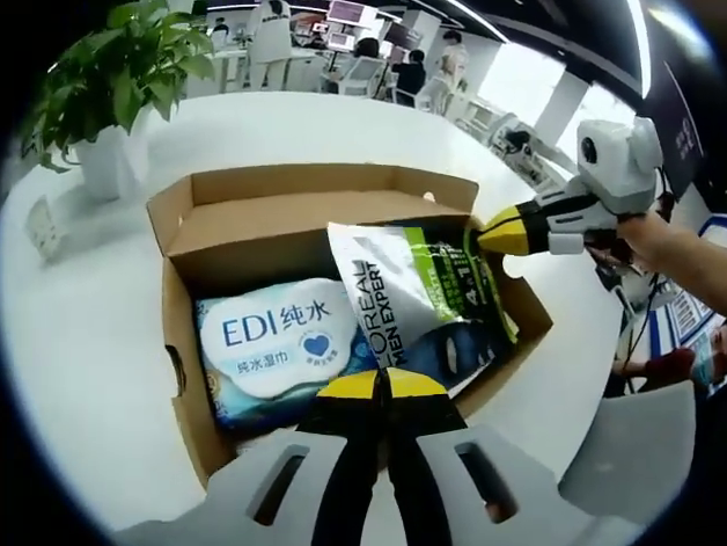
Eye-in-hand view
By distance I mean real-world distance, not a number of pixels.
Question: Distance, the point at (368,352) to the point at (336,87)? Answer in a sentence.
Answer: It comes to 264.4 cm.

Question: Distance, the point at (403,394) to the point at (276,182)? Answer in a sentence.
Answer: It comes to 27.8 cm.

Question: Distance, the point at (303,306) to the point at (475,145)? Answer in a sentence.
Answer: It comes to 96.7 cm.

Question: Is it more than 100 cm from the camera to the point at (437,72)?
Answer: yes

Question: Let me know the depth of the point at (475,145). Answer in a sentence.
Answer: The depth is 81.1 cm.

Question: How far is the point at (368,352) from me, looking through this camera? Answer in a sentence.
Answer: It's 16.0 cm away.

